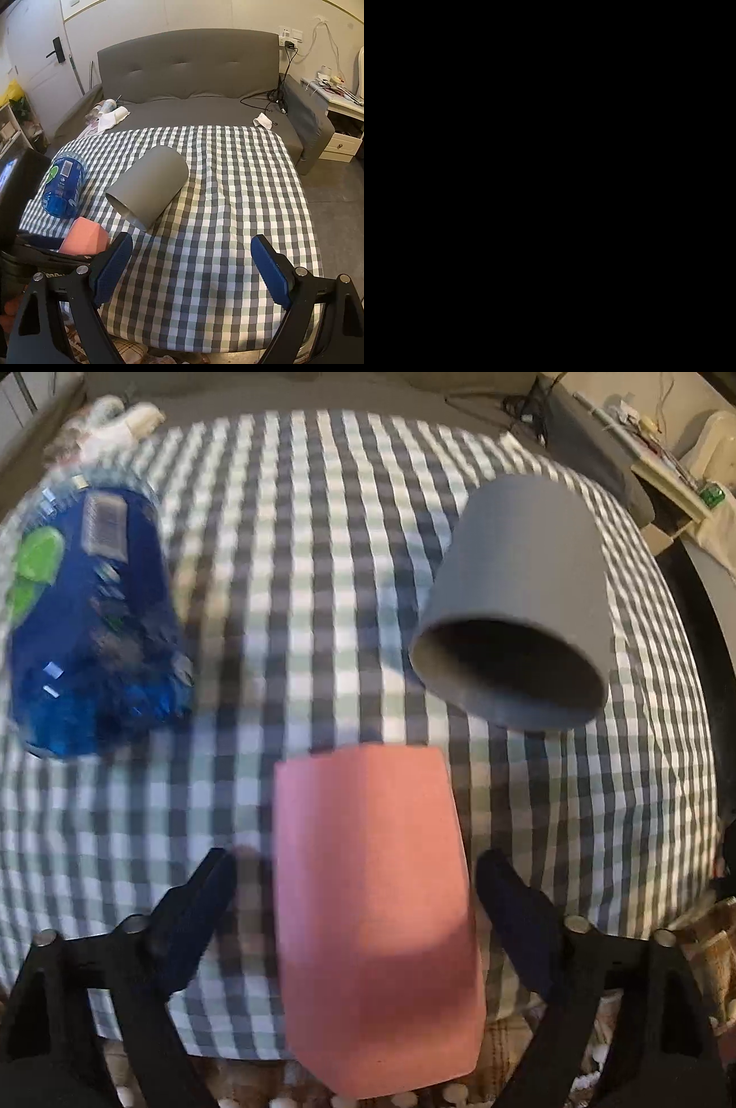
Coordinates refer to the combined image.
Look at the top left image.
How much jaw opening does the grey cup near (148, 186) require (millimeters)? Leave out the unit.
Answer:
66
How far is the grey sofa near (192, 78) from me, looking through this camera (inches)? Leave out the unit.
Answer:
34.4
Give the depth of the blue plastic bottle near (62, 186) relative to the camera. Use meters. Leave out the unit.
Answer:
0.212
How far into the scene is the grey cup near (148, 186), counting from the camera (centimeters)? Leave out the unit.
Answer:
18.9
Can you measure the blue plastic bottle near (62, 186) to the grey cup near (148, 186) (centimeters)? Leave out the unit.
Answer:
15.3
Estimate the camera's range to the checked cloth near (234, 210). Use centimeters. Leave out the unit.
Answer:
22.7
